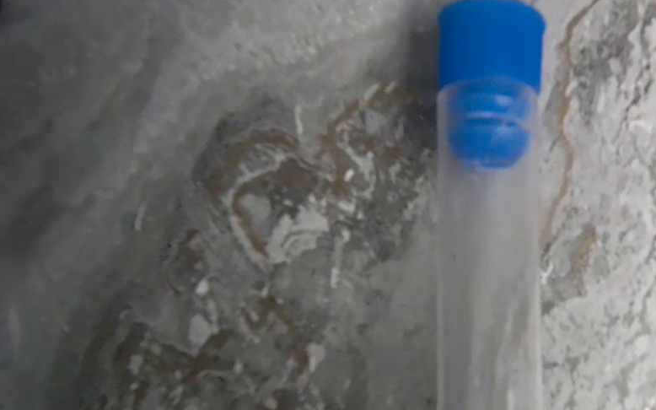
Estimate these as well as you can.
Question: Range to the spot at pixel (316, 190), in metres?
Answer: From the lens, the spot at pixel (316, 190) is about 0.103 metres away.

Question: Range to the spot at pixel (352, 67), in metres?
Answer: From the lens, the spot at pixel (352, 67) is about 0.102 metres away.

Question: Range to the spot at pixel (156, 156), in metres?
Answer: From the lens, the spot at pixel (156, 156) is about 0.111 metres away.

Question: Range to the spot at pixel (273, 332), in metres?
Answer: From the lens, the spot at pixel (273, 332) is about 0.104 metres away.

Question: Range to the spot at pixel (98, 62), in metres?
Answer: From the lens, the spot at pixel (98, 62) is about 0.114 metres away.

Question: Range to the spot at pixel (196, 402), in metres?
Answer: From the lens, the spot at pixel (196, 402) is about 0.108 metres away.

